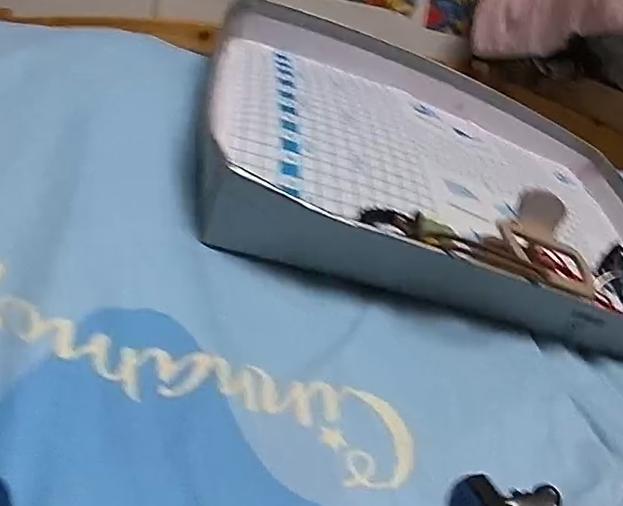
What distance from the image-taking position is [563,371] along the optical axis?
24.3 cm

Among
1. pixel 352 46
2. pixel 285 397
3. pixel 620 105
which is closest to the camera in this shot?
pixel 285 397

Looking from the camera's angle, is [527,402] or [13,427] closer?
[13,427]

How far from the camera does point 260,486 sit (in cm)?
13.7

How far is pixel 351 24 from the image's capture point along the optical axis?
1112 mm

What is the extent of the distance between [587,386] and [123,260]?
0.704 ft

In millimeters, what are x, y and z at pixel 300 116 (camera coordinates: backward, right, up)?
(-313, -5, 78)

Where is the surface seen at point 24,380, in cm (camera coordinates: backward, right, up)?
(-12.2, -7.1, -3.0)

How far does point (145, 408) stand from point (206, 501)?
0.034 meters

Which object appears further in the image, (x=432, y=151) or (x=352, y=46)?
(x=352, y=46)

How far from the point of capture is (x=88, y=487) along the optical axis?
0.113m

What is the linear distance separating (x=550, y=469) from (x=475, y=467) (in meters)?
0.036

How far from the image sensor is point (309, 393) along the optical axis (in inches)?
6.94

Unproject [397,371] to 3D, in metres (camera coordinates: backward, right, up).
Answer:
(-0.202, 0.032, -0.043)

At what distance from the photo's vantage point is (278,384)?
0.174 m

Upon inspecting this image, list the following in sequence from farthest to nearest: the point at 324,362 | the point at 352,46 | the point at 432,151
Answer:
the point at 352,46 > the point at 432,151 > the point at 324,362

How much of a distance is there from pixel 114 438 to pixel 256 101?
0.739 feet

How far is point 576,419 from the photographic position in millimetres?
213

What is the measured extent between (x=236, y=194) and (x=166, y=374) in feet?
0.239

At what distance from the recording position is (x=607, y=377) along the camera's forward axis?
25.6cm

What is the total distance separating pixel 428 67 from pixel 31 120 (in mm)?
316

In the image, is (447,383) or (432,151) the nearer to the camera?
(447,383)

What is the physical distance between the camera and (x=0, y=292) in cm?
12.9
